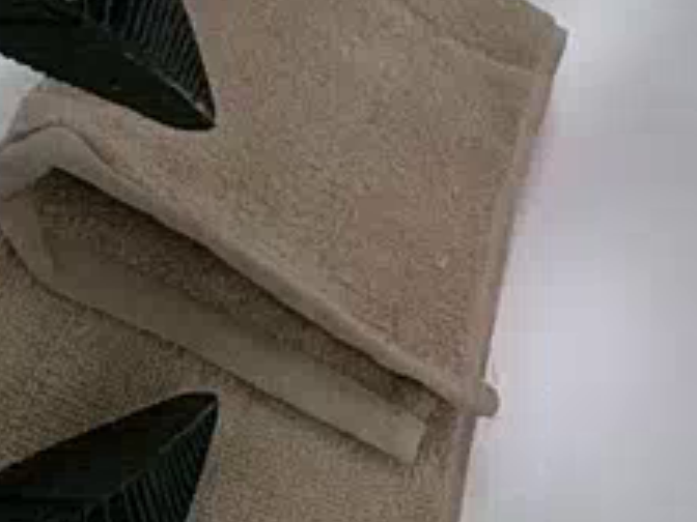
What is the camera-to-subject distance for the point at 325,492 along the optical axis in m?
0.204

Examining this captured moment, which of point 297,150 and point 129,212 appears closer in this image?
point 129,212

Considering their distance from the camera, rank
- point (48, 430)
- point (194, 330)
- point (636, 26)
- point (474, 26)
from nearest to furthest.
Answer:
1. point (48, 430)
2. point (194, 330)
3. point (474, 26)
4. point (636, 26)

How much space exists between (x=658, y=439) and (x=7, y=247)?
0.256 meters

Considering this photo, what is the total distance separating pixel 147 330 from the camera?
0.684ft

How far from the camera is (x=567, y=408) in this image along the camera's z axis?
0.888ft

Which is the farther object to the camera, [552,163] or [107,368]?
[552,163]

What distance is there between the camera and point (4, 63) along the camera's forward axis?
0.812ft

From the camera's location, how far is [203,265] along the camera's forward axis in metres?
0.216

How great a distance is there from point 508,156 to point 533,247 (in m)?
0.045

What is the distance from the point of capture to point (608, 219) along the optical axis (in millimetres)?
346

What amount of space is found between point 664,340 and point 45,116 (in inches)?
10.88

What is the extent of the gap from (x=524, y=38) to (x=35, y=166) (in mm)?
246

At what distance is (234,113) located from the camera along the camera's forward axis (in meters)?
0.255

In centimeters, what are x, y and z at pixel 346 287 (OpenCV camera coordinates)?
(0.1, 0.9, 23.5)

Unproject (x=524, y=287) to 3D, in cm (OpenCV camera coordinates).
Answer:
(7.9, 1.2, 29.5)

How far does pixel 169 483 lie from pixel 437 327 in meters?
0.109

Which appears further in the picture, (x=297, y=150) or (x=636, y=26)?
(x=636, y=26)

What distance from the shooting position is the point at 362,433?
0.214m

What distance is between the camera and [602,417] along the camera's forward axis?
276 millimetres

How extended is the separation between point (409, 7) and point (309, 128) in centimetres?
10.6

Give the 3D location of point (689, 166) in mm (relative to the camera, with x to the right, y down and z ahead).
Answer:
(222, -62, 411)

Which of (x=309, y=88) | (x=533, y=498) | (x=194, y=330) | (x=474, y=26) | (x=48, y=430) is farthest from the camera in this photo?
(x=474, y=26)
